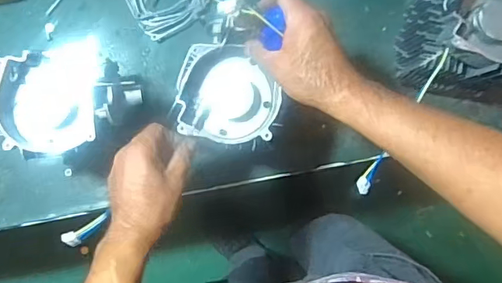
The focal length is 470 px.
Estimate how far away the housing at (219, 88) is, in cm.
53.9
